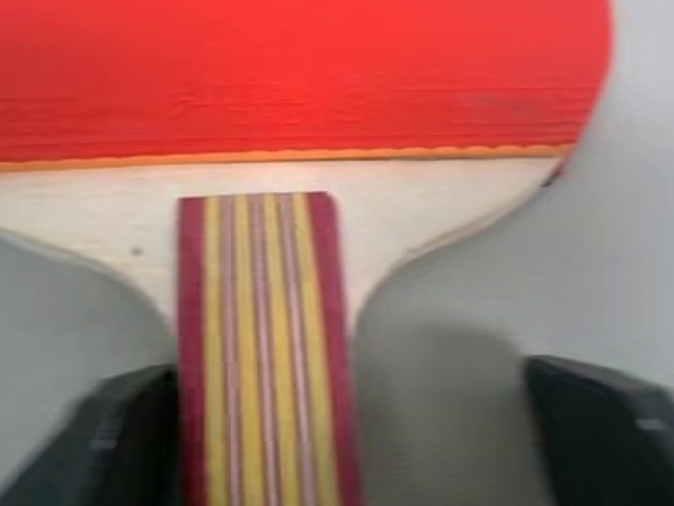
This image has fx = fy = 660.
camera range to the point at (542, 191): 13.0 cm.
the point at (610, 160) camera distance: 13.4 cm.
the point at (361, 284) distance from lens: 10.3 cm.
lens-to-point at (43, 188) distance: 10.2 cm.
